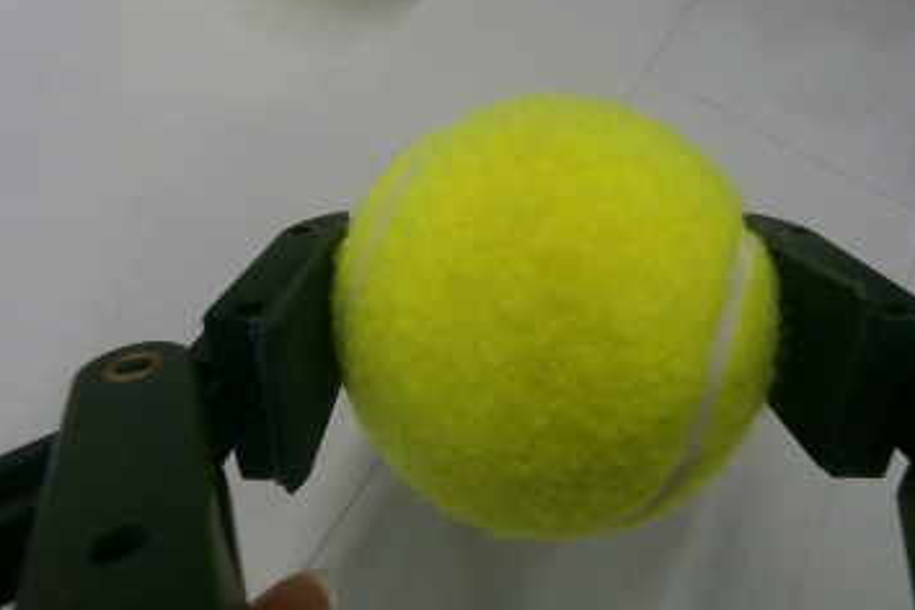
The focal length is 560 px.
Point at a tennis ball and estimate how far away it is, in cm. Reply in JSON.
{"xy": [554, 293], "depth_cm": 7.3}
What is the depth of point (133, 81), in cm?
15.8
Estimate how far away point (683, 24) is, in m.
0.181
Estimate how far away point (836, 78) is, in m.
0.177
